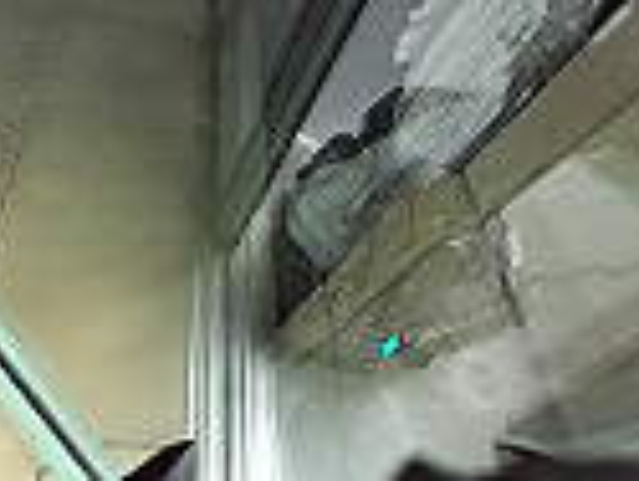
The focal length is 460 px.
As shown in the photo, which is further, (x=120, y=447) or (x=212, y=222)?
(x=212, y=222)

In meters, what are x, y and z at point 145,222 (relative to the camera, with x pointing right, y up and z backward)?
(-0.489, 0.051, -1.266)

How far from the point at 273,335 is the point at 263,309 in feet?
0.25

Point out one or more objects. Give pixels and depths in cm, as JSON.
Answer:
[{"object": "metal frame strip", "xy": [232, 370], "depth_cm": 116.4}]

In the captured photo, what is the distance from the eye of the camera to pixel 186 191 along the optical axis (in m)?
1.36

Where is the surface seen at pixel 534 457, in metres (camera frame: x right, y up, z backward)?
(0.050, -0.051, -0.113)

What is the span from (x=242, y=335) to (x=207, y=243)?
0.967 feet

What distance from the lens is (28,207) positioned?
46.17 inches

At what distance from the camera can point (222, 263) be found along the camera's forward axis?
1317mm

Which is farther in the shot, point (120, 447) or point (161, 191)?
point (161, 191)

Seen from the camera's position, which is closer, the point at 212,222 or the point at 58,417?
the point at 58,417

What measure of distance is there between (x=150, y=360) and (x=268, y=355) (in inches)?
12.72

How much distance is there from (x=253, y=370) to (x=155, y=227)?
0.48 meters

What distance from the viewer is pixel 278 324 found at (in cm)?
127.2

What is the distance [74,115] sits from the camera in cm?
137.6

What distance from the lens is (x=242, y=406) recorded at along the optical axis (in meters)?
1.12

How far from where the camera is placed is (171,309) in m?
1.32

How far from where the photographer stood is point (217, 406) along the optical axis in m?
1.13
